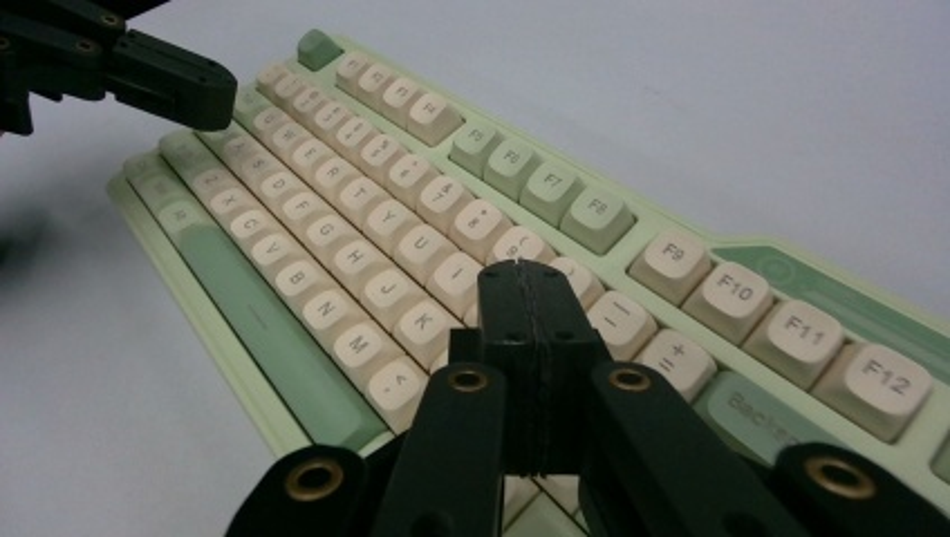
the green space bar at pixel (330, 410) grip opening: 0.017m
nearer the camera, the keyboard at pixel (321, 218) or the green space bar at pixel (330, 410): the green space bar
